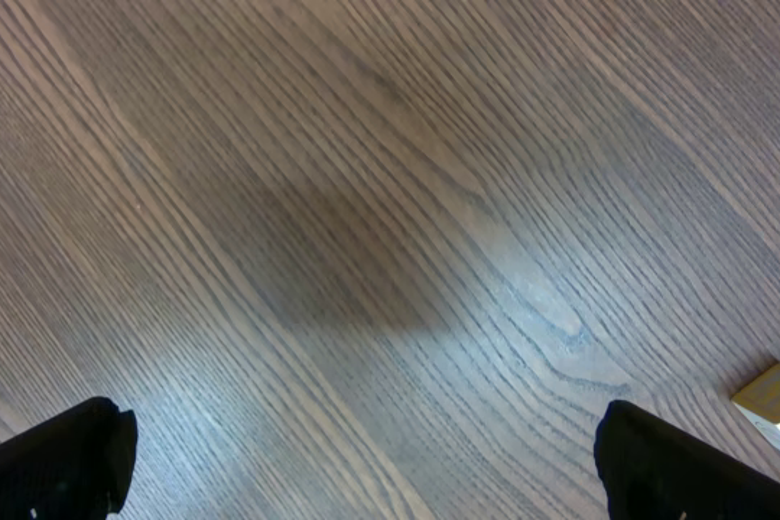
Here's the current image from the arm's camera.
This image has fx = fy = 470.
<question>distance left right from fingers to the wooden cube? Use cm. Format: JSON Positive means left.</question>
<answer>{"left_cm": -19.1}</answer>
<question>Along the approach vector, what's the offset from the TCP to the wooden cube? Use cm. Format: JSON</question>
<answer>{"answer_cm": 9.0}</answer>
